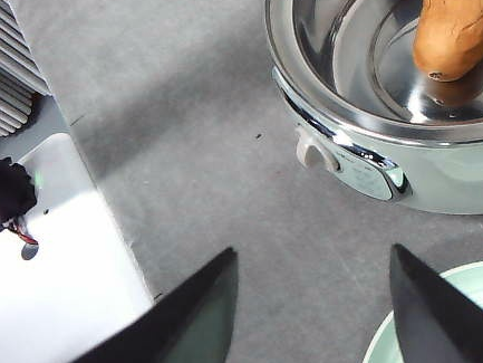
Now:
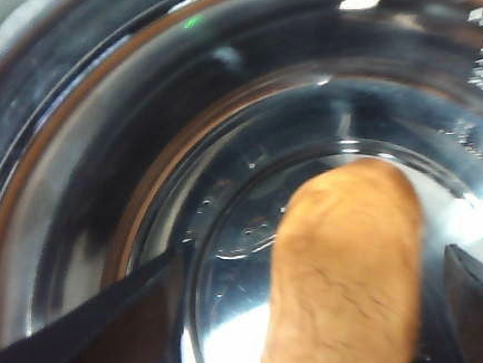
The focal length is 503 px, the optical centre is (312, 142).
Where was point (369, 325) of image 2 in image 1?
[470, 2]
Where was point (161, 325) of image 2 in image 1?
on the gripper
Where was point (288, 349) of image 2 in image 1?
[432, 18]
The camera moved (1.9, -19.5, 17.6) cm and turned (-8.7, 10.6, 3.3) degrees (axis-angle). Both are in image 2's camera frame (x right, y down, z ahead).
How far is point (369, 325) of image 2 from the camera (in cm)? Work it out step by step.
Same point in image 1: (470, 2)
Lens distortion: small
Without the rotation = (470, 2) rotated by (8.7, -10.6, -3.3) degrees = (368, -84)
Shift in y = -84 - 325 = -409 px
Pixels from centre = -84 - 142 = -226 px
Depth = (focal length * move down - pixels from centre * move ahead) / shift = (503 * (-19.5) - (-226) * 17.6) / (-409) = (-9808.5 - (-3977.6)) / (-409) = -5830.9 / (-409) = 14.3 cm
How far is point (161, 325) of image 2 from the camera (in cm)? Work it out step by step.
Same point in image 1: it moves with the camera, so can't triangulate
Depth by eye: about 10.9 cm
